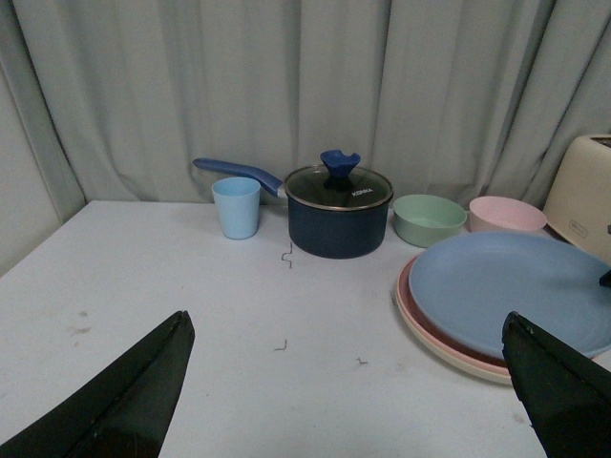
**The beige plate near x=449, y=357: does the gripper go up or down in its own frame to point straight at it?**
down

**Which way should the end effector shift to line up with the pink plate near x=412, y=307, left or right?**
right

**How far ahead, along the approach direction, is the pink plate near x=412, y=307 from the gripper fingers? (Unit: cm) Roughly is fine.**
approx. 28 centimeters

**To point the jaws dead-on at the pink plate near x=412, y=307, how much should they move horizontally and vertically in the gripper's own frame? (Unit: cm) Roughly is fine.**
right by 12 centimeters / down by 24 centimeters

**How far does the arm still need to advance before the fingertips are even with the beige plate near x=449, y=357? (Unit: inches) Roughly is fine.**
approx. 8 inches

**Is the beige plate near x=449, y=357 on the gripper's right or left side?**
right

